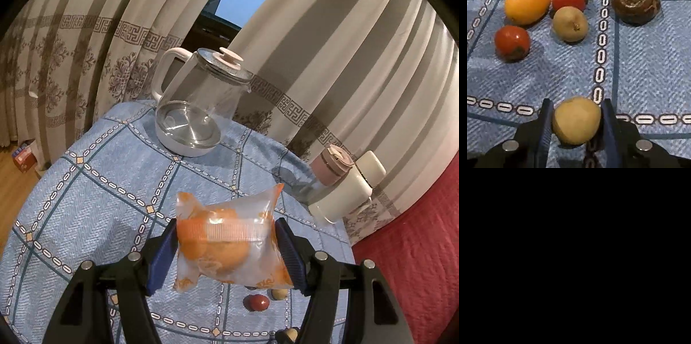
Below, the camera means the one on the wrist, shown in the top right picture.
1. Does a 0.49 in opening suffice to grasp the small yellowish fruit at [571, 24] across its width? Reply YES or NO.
NO
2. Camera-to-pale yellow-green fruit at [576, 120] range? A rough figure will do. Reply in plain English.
The pale yellow-green fruit at [576, 120] has a depth from the camera of 4 in.
